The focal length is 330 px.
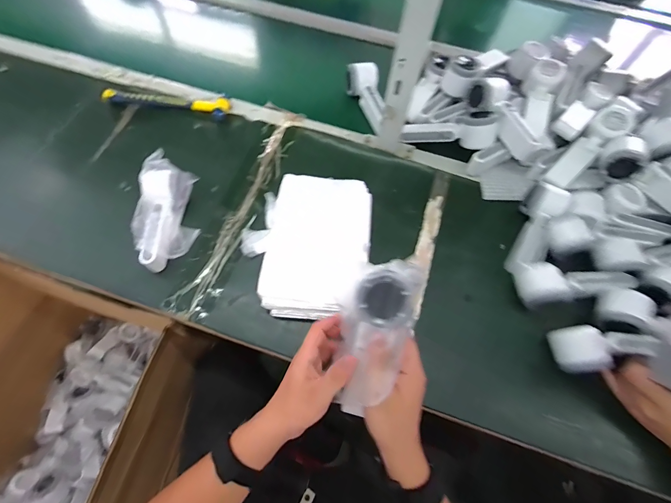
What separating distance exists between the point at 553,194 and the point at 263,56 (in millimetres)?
2220

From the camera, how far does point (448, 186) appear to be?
61.0 cm

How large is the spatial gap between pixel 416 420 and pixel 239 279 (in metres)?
0.32

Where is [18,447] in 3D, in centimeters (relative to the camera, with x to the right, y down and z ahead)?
(-78.8, 48.6, 78.8)

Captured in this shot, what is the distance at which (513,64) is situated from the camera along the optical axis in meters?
0.66

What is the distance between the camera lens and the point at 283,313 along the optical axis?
1.546 ft

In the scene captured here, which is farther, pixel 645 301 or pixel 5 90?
pixel 5 90

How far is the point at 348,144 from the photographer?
2.046ft

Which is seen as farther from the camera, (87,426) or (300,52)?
(300,52)

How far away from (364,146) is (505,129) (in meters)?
0.25

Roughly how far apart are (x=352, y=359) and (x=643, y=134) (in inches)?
24.60

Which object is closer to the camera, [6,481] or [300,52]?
[6,481]

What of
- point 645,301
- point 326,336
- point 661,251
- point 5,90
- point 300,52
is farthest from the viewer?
point 300,52

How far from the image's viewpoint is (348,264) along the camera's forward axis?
0.49 metres

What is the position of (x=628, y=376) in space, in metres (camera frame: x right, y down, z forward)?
(0.389, 0.167, 0.446)

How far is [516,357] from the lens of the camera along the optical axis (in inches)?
21.15

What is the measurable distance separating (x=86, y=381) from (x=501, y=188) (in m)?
1.07

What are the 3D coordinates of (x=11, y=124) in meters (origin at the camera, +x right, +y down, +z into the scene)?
(-0.628, -0.246, 0.625)

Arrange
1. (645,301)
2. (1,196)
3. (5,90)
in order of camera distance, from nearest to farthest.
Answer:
1. (645,301)
2. (1,196)
3. (5,90)

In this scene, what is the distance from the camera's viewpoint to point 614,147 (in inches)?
21.93

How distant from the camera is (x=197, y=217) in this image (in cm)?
54.8

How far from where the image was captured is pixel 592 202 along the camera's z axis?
547mm

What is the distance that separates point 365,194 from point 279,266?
0.631 ft
